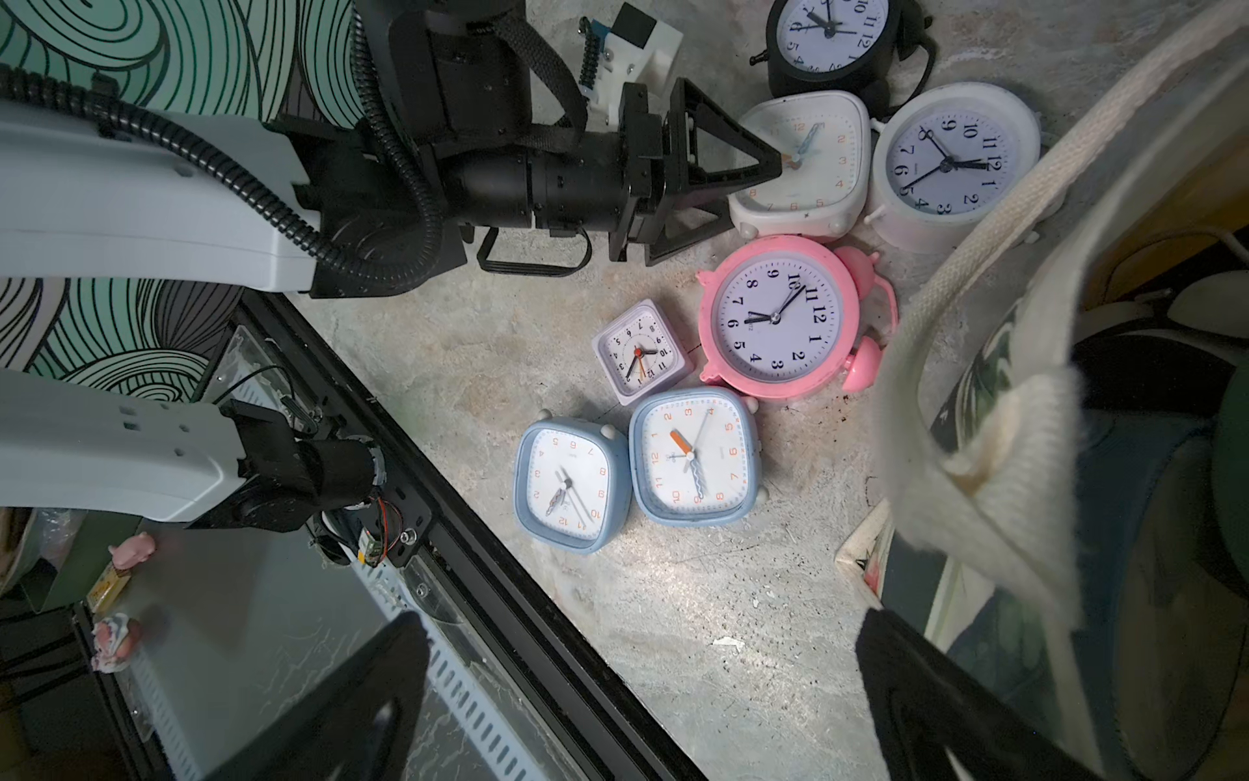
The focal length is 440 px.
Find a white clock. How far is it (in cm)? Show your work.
Location: (813, 125)
Edge pixels: (799, 94), (799, 234)
Span in pixels = 234 - 94 = 140 px
Actual span ~ 9.4 cm
Distance = focal length * actual span / span in pixels = 440 * 9.4 / 140 = 29.5 cm
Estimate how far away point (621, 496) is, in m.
0.346
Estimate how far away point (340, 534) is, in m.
0.447
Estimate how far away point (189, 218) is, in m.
0.182
